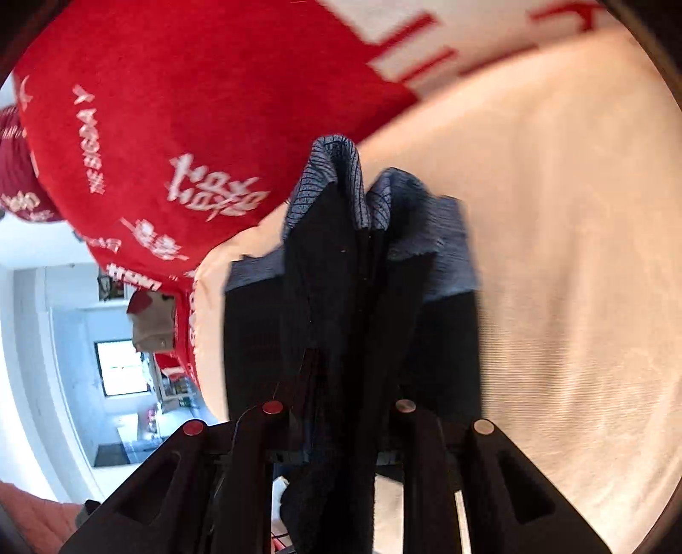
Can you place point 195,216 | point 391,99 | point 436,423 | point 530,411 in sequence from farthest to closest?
point 195,216, point 391,99, point 530,411, point 436,423

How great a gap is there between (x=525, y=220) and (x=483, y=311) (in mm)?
60

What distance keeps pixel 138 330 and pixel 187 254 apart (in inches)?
46.08

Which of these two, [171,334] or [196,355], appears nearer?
[196,355]

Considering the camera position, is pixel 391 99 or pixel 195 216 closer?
pixel 391 99

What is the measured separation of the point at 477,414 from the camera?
0.404ft

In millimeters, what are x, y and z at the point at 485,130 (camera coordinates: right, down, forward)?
(101, -105, 131)

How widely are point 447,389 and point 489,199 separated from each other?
118mm

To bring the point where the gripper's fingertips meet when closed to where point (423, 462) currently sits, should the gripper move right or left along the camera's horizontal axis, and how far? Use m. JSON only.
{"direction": "right", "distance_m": 0.021}

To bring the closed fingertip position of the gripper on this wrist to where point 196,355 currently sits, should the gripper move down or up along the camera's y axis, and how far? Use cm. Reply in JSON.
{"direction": "down", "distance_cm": 20.4}

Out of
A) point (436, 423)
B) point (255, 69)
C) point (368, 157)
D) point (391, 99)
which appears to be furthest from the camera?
point (368, 157)

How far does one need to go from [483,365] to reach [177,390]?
520.5 cm

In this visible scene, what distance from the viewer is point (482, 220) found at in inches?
5.47

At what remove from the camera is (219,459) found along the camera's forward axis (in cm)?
6.1

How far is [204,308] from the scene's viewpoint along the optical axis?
68.9 centimetres

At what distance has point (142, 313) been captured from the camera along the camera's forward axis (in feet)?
4.271

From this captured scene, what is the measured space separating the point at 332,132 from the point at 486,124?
0.426 ft

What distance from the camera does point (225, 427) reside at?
7.1cm

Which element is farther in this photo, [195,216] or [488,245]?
[195,216]

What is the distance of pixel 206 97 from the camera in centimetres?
15.4

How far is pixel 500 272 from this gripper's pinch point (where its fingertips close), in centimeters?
10.5

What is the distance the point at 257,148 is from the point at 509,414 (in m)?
0.293

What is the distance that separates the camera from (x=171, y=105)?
16.2cm

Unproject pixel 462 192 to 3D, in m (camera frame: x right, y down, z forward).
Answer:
(0.084, -0.062, 0.150)

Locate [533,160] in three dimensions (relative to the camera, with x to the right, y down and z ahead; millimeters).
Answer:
(118, -76, 108)

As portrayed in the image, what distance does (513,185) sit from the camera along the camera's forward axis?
0.121 m

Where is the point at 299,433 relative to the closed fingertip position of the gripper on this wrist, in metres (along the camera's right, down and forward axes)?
(-0.012, 0.008, -0.059)
